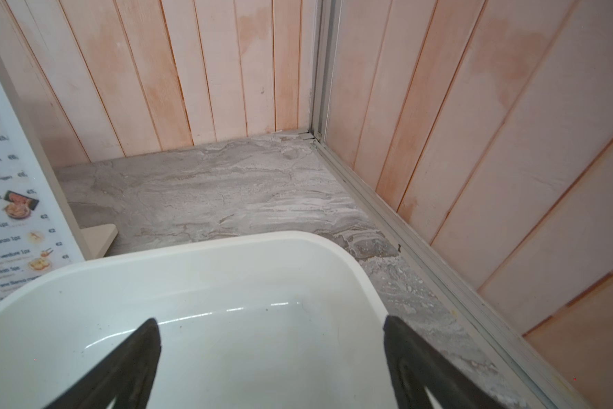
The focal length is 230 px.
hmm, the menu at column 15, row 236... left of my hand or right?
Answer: left
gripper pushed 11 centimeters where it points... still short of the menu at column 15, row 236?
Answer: No.
